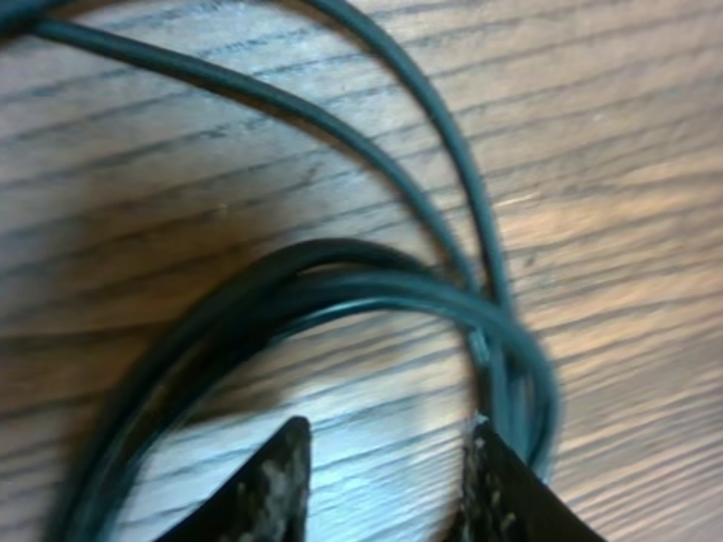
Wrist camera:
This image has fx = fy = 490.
### Let me check the distance from pixel [619, 444] to pixel [79, 458]. Use millimeters. A rough figure will do. Digits only.
139

### Is the separation between pixel [79, 458] and the camera under 80 millimeters?
no

### Tell me the distance from the camera to pixel [136, 274]. Use millimeters. A rough figure will do. Digits only.
96

### Could you check if pixel [567, 259] is closer to the camera than 50 millimeters?
no

### Who's closer to the camera, pixel [619, 444] or pixel [265, 419]?
pixel [265, 419]

### What's the as-the-crow-flies distance from pixel [265, 419] to pixel [657, 23] in millimeters? A rough figure will do. Digits only.
136

